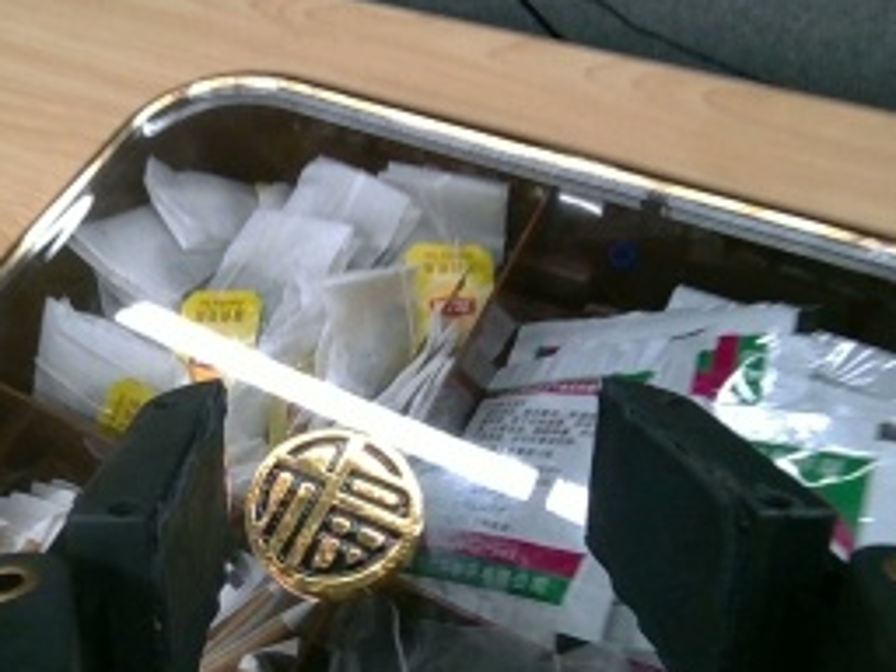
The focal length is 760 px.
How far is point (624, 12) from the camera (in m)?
1.342
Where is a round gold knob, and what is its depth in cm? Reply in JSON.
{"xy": [334, 509], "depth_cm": 13.9}
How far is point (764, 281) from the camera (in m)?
0.206
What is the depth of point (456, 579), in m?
0.171
